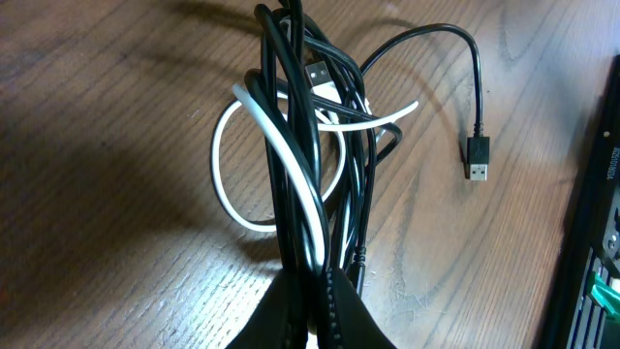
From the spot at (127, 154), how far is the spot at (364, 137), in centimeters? 12.4 cm
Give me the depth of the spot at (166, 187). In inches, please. 5.4 in
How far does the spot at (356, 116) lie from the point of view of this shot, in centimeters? 16.1 cm
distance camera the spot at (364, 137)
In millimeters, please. 189 mm
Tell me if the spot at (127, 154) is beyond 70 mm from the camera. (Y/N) Y
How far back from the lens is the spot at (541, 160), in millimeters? 304 mm
